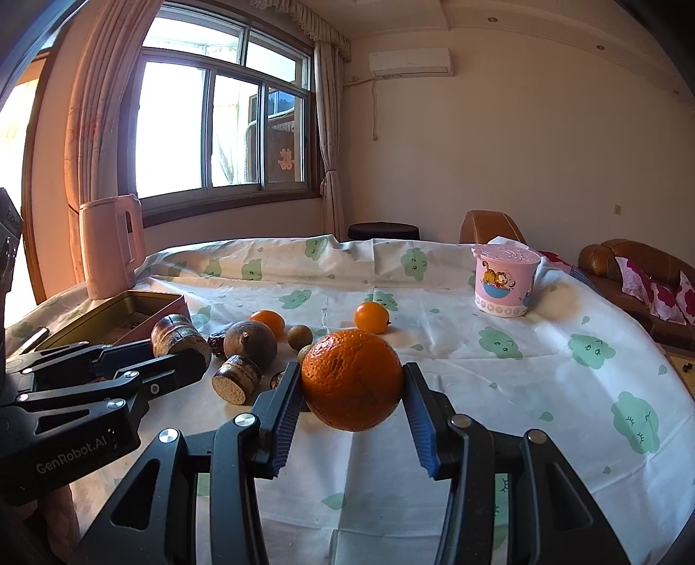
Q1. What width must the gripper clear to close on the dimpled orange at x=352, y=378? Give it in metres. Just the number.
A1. 0.042

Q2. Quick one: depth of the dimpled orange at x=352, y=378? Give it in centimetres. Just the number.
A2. 9.9

